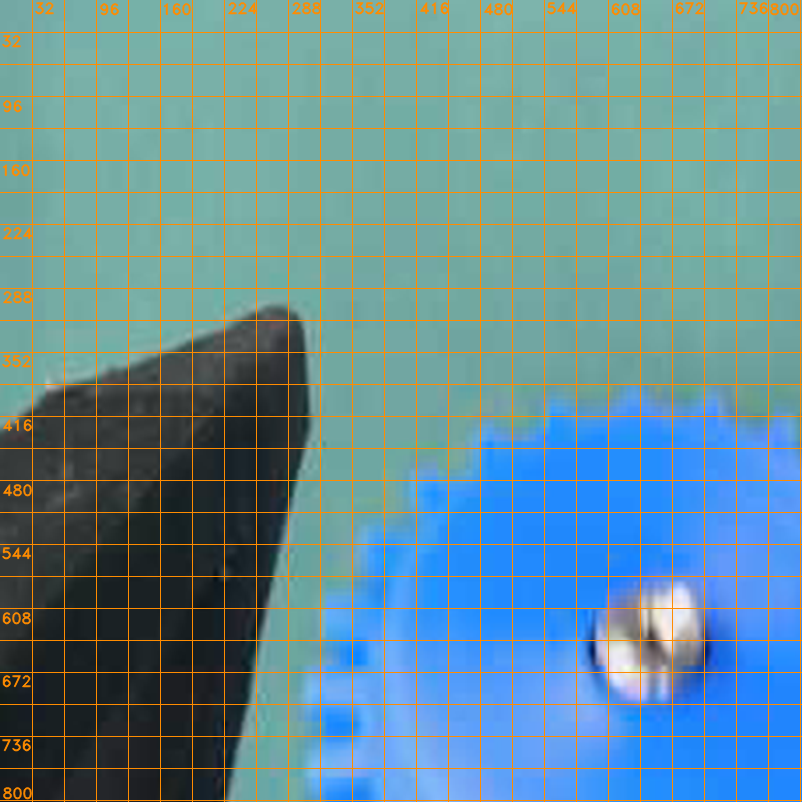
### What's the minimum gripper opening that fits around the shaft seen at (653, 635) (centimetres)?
1.3 cm.

